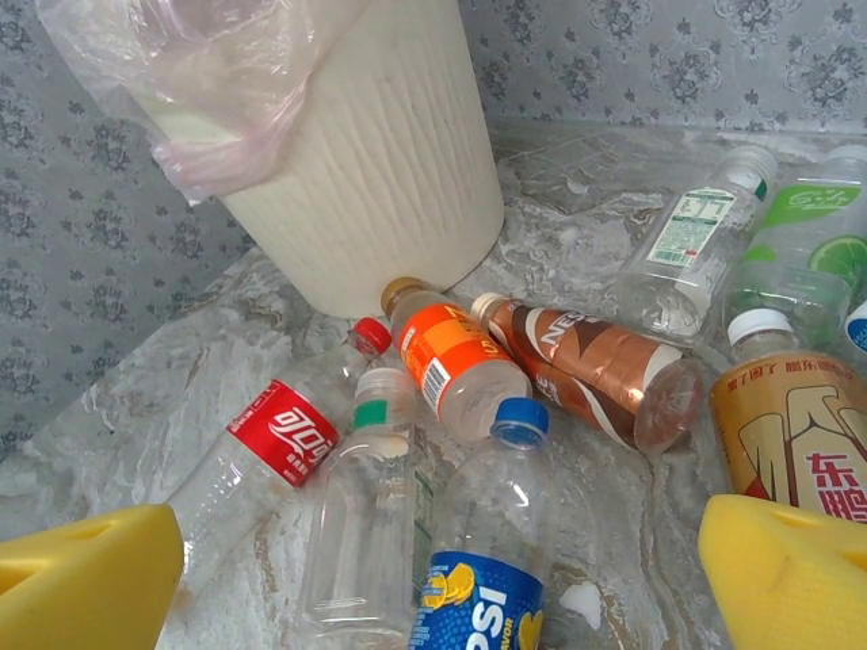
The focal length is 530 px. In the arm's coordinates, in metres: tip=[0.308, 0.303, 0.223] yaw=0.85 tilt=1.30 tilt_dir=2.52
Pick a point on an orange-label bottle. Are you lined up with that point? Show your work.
Orange-label bottle: pixel (440, 344)
Spot straight below the gripper: below the image
Offset right in the image ≈ -0.044 m
Offset up in the image ≈ 0.189 m
Image right, in the arm's axes = (cos(yaw), sin(yaw)) = (cos(0.85), sin(0.85)) = (0.660, 0.751)
Image up, in the arm's axes = (-sin(yaw), cos(yaw)) = (-0.751, 0.660)
Move = offset right × image right + offset up × image up = -0.044 × (0.660, 0.751) + 0.189 × (-0.751, 0.660) = (-0.171, 0.092) m
Goal = tip + move = (0.308, 0.303) + (-0.171, 0.092) = (0.137, 0.395) m
Length of the move = √((-0.171)² + 0.092²) = 0.194 m
Lined up (within 0.02 m)? 0.194 ≥ 0.02, so no
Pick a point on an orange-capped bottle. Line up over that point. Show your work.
Orange-capped bottle: pixel (462, 371)
Spot straight below the gripper: below the image
Offset right in the image ≈ -0.031 m
Offset up in the image ≈ 0.162 m
Image right, in the arm's axes = (cos(yaw), sin(yaw)) = (cos(0.85), sin(0.85)) = (0.660, 0.751)
Image up, in the arm's axes = (-sin(yaw), cos(yaw)) = (-0.751, 0.660)
Move = offset right × image right + offset up × image up = -0.031 × (0.660, 0.751) + 0.162 × (-0.751, 0.660) = (-0.142, 0.084) m
Goal = tip + move = (0.308, 0.303) + (-0.142, 0.084) = (0.166, 0.387) m
Length of the move = √((-0.142)² + 0.084²) = 0.165 m
Lined up to begin with (within 0.02 m)? 0.165 ≥ 0.02, so no
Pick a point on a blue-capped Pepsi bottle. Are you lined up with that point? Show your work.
Blue-capped Pepsi bottle: pixel (482, 589)
Spot straight below the gripper: below the image
Offset right in the image ≈ -0.032 m
Offset up in the image ≈ 0.045 m
Image right, in the arm's axes = (cos(yaw), sin(yaw)) = (cos(0.85), sin(0.85)) = (0.660, 0.751)
Image up, in the arm's axes = (-sin(yaw), cos(yaw)) = (-0.751, 0.660)
Move = offset right × image right + offset up × image up = -0.032 × (0.660, 0.751) + 0.045 × (-0.751, 0.660) = (-0.055, 0.006) m
Goal = tip + move = (0.308, 0.303) + (-0.055, 0.006) = (0.253, 0.309) m
Length of the move = √((-0.055)² + 0.006²) = 0.055 m
Lined up (within 0.02 m)? 0.055 ≥ 0.02, so no
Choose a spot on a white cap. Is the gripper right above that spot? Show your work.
White cap: pixel (753, 321)
Spot straight below the gripper: below the image
Offset right in the image ≈ 0.127 m
Offset up in the image ≈ 0.163 m
Image right, in the arm's axes = (cos(yaw), sin(yaw)) = (cos(0.85), sin(0.85)) = (0.660, 0.751)
Image up, in the arm's axes = (-sin(yaw), cos(yaw)) = (-0.751, 0.660)
Move = offset right × image right + offset up × image up = 0.127 × (0.660, 0.751) + 0.163 × (-0.751, 0.660) = (-0.039, 0.203) m
Goal = tip + move = (0.308, 0.303) + (-0.039, 0.203) = (0.269, 0.506) m
Length of the move = √((-0.039)² + 0.203²) = 0.207 m
Lined up (within 0.02 m)? 0.207 ≥ 0.02, so no
